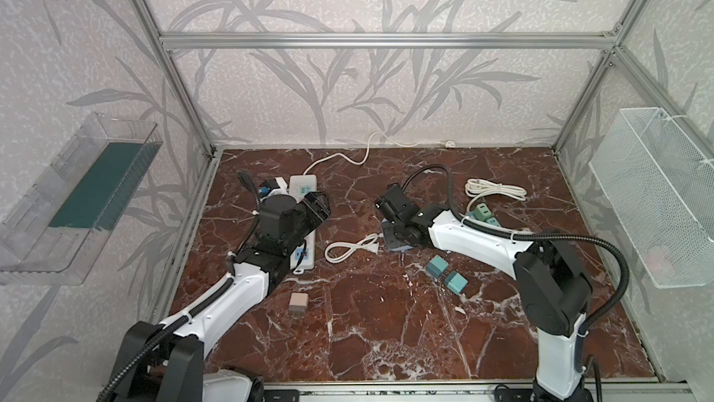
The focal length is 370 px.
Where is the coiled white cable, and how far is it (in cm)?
(473, 188), 111.2 cm
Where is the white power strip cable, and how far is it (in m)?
(448, 144), 1.258 m
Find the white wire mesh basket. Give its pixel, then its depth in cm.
(684, 235), 77.3 cm
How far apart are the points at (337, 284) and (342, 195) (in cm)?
28.8
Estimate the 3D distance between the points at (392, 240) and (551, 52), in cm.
70.0
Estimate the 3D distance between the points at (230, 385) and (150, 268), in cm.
52.9
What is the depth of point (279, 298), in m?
0.92
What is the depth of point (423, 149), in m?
1.26
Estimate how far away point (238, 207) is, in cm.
109.4
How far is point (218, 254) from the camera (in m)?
0.99
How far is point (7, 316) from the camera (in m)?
0.59
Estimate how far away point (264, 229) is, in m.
0.66
